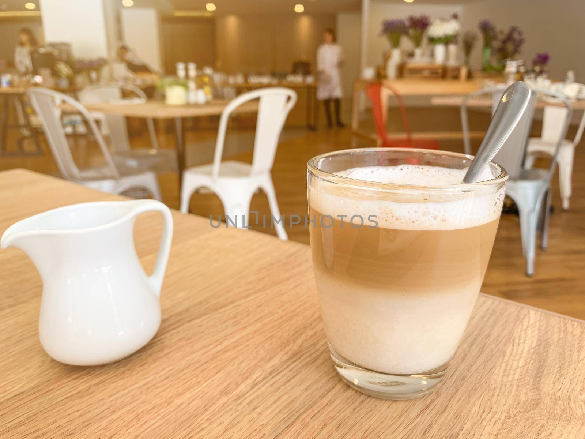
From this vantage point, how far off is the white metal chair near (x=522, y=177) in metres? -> ~2.64 m.
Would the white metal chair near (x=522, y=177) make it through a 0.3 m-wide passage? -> No.
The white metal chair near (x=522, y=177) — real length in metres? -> ~0.77 m.
